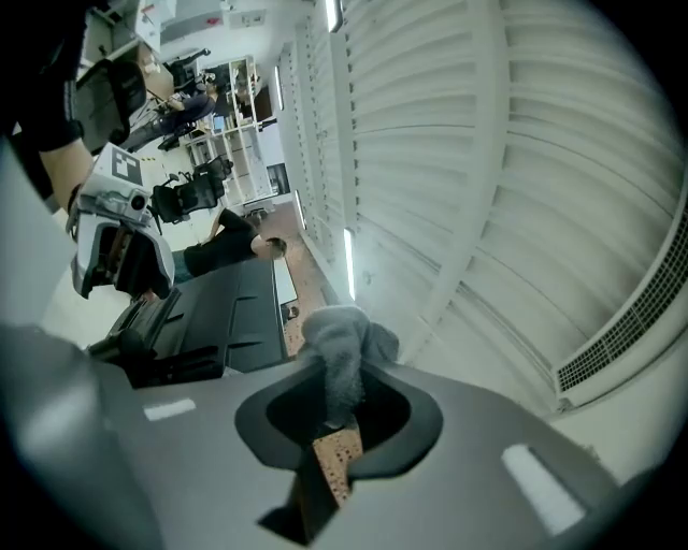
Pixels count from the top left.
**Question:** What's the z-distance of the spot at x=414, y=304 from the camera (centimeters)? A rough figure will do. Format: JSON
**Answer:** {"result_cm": 179}

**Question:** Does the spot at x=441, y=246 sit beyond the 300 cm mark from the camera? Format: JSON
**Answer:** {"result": false}

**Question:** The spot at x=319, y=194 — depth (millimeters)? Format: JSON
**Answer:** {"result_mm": 3488}

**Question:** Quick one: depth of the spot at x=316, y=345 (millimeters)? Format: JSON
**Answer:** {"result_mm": 100}

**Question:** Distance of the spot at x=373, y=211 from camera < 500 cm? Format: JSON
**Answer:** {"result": true}

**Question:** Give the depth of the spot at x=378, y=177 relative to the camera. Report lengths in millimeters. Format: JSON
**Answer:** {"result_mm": 1647}

